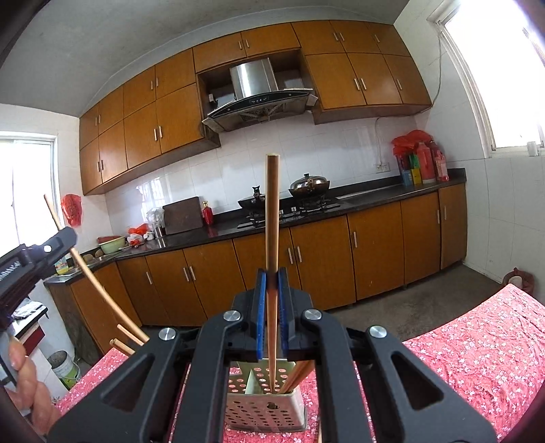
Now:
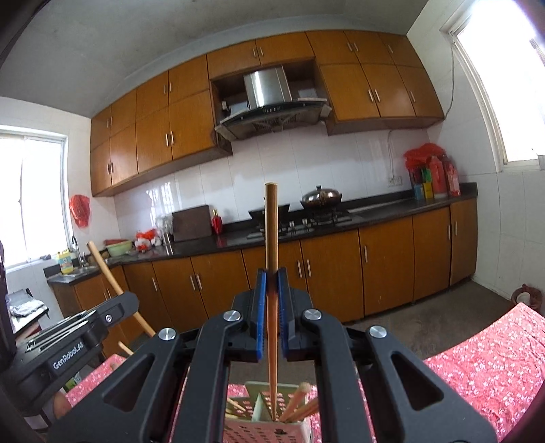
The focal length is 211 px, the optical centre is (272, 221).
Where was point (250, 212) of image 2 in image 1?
[240, 202]
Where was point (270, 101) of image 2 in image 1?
[256, 92]
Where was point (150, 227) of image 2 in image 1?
[142, 222]
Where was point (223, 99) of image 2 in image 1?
[210, 92]
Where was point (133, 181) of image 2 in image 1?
[123, 177]
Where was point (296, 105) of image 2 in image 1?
[283, 95]
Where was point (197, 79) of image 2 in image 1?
[183, 74]
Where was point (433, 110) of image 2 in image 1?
[420, 97]
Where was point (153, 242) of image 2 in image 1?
[146, 237]
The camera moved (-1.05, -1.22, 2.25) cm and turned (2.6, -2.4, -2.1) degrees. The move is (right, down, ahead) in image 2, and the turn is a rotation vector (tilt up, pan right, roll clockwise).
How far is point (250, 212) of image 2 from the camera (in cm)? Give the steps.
Match in image 1: (240, 202)
Lens distortion: small
With the camera's turn undone = (240, 202) rotated by (-2.6, 2.4, 2.1) degrees = (250, 211)
Disparity in y = 211 - 212 = -1 px, too small to triangulate
Depth by eye ~ 153.8 cm
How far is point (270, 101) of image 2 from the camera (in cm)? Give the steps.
Match in image 1: (256, 92)
Lens distortion: too large to triangulate
Depth by eye ~ 146.2 cm
